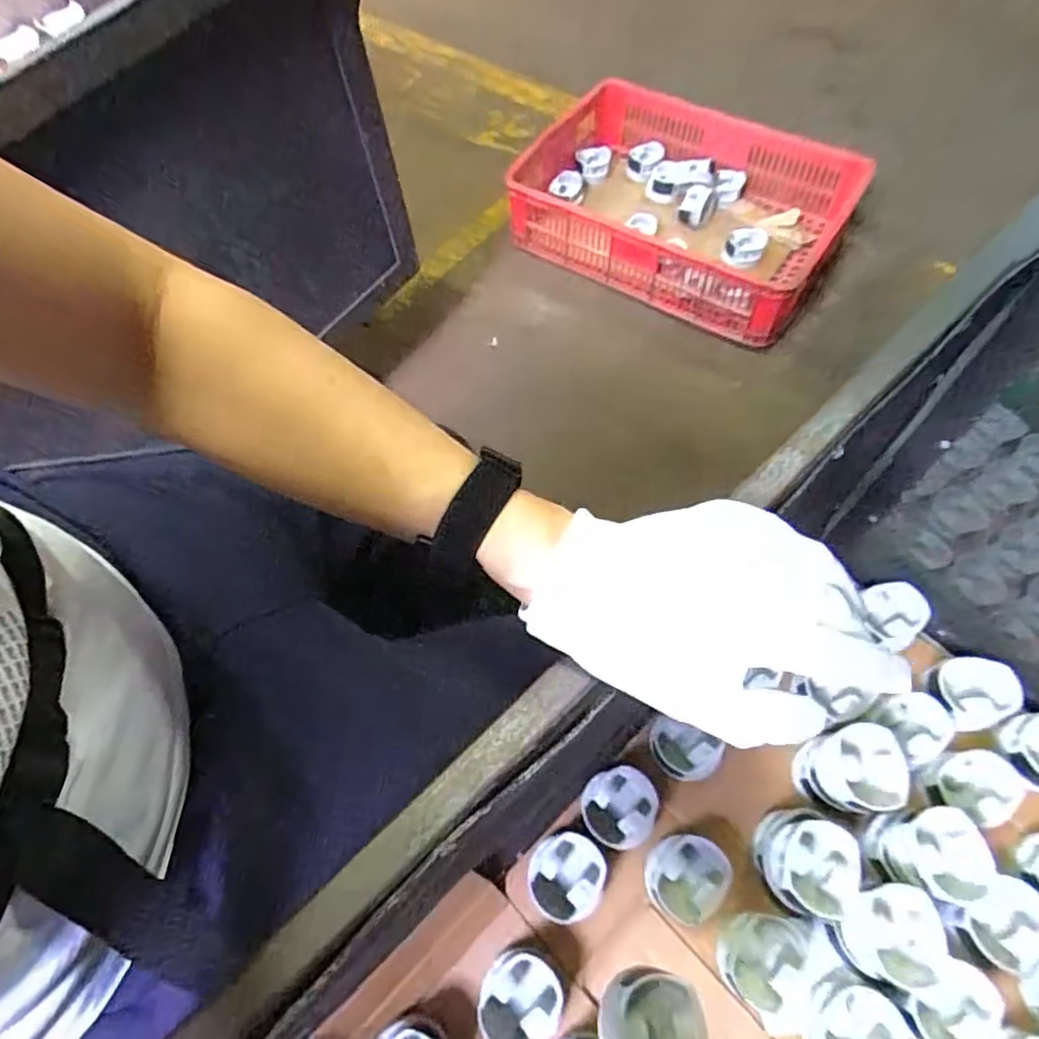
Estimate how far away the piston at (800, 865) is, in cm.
60.7
